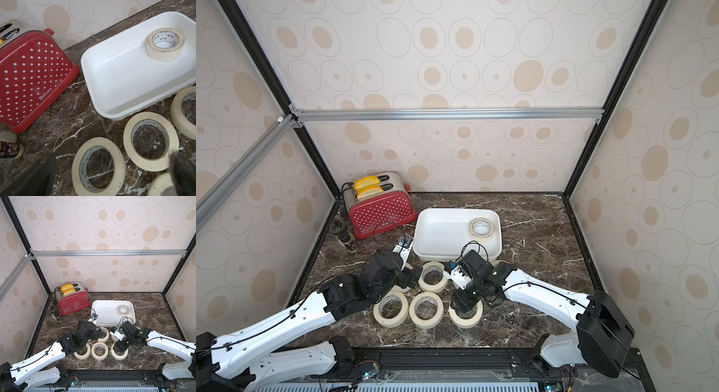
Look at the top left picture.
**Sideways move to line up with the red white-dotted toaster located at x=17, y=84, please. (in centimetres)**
left: 23.9

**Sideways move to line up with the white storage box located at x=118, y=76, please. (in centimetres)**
right: 1.9

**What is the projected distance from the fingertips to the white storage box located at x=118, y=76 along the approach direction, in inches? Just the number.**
12.3

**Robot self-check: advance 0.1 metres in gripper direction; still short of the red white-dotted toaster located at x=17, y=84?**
yes

